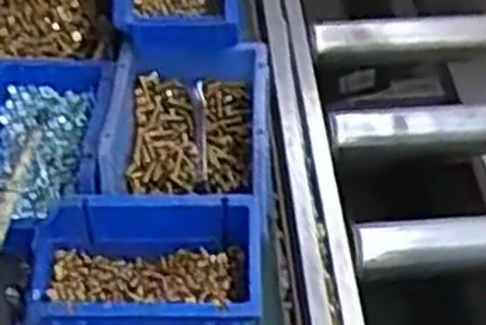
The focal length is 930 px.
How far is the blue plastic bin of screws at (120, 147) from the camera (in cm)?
72.7
